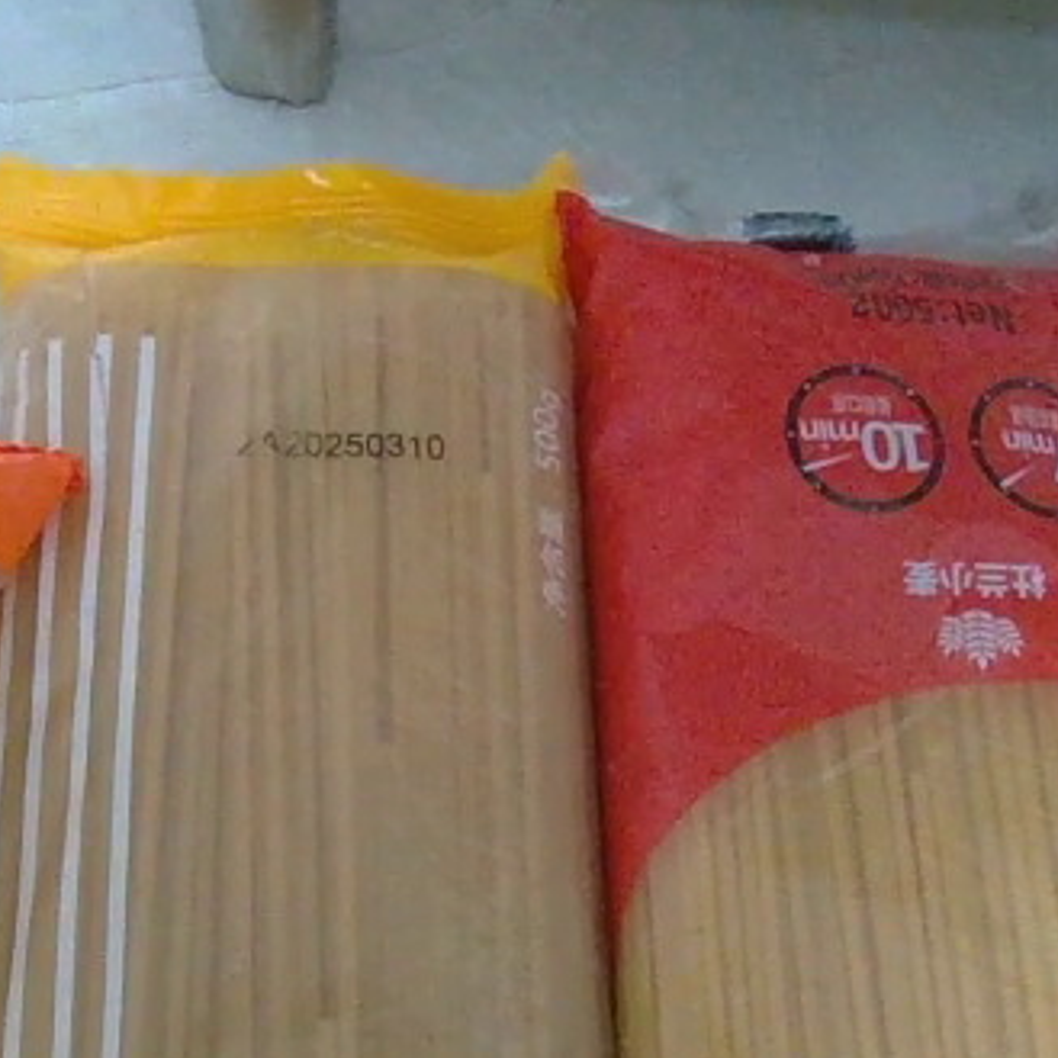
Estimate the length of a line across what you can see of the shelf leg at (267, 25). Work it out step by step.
Real size ≈ 2.1 cm
Edge pixels: (200, 25), (336, 25)
Apparent size = 336 - 200 = 136 px
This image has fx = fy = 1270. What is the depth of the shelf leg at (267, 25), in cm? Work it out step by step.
Distance = focal length × real size / apparent size = 1270 × 2.1 / 136 = 19.6 cm
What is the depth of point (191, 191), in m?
0.18
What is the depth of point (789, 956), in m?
0.15
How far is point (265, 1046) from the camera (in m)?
0.14
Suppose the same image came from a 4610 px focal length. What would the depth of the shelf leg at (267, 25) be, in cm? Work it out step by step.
Distance = focal length × real size / apparent size = 4610 × 2.1 / 136 = 71.2 cm
